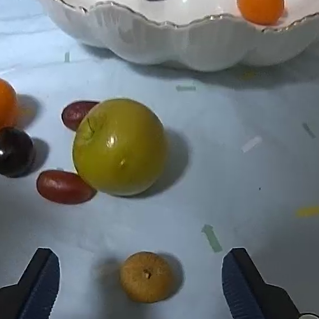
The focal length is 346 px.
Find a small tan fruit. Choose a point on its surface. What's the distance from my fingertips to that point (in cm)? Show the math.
Where the fingertips would meet: at (143, 256), depth ~ 12.9 cm
Small tan fruit: at (147, 276), depth ~ 13.7 cm
Forward = object depth - fingertip depth = 13.7 - 12.9 = 0.8 cm
Right of the fingertips ~ 0.2 cm
Down from the fingertips ~ 1.1 cm
Straight-line distance = sqrt(forward**2 + right**2 + down**2) = sqrt(0.8**2 + 0.2**2 + 1.1**2) = 1.4 cm
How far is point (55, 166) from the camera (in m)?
0.194
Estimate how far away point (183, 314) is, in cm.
13.7
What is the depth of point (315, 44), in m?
0.279
